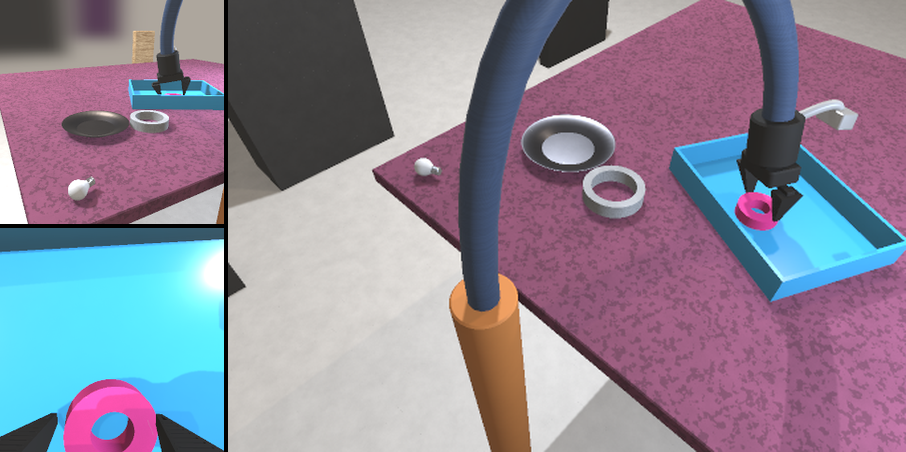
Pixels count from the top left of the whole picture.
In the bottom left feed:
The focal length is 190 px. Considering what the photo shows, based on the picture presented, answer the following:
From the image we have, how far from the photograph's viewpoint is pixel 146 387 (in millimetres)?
160

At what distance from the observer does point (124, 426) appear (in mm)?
159

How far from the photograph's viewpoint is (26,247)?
0.433 feet

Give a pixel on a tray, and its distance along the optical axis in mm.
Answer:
(60,324), 145 mm

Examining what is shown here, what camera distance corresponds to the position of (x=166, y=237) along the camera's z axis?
14.4 centimetres

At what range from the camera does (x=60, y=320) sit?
144 mm

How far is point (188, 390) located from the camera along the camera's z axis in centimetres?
16.6

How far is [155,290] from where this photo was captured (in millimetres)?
155
